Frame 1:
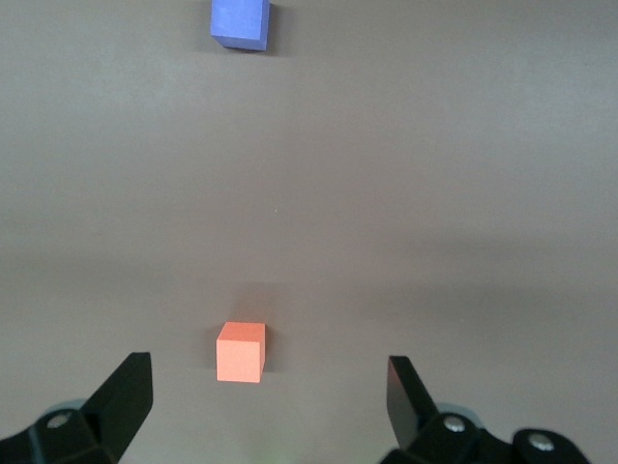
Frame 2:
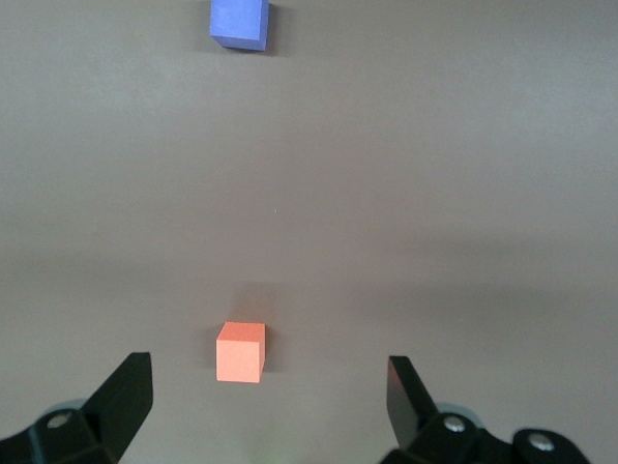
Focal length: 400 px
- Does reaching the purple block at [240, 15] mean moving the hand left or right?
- Looks like left.
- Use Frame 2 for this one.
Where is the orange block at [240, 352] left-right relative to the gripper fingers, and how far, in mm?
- Roughly 67 mm left for the orange block at [240, 352].
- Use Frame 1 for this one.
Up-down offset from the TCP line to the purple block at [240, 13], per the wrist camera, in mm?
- You need 260 mm up.
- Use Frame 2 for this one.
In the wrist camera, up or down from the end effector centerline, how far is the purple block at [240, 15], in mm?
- 257 mm up.
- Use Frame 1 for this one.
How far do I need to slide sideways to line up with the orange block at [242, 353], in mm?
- Estimate: 64 mm left.
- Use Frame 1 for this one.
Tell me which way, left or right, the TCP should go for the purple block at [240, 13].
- Left, no doubt.
